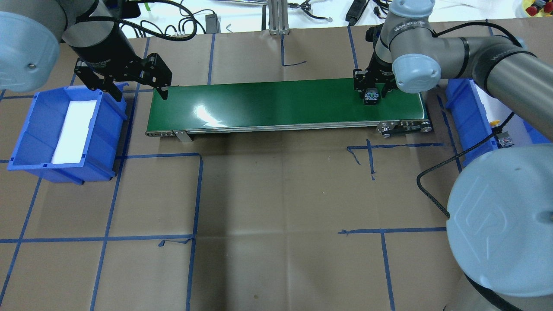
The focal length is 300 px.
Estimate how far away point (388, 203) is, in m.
0.803
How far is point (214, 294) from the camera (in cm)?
73.8
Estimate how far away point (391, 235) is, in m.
0.771
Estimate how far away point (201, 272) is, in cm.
76.2
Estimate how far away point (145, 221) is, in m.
0.821
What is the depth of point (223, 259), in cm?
77.1
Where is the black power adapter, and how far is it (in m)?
(213, 24), 1.208 m
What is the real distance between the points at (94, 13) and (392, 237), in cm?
76.1
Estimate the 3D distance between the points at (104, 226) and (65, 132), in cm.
32.5
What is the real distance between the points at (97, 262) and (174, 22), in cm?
92.8
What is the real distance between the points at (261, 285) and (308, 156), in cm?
36.6
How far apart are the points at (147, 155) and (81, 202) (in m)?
0.218
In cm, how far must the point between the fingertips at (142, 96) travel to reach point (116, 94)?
4.7
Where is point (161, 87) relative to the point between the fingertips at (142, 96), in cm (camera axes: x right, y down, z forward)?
5.0, -0.9, -3.4
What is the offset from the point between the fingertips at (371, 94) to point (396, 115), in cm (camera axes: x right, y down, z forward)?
6.1, 6.5, -2.6
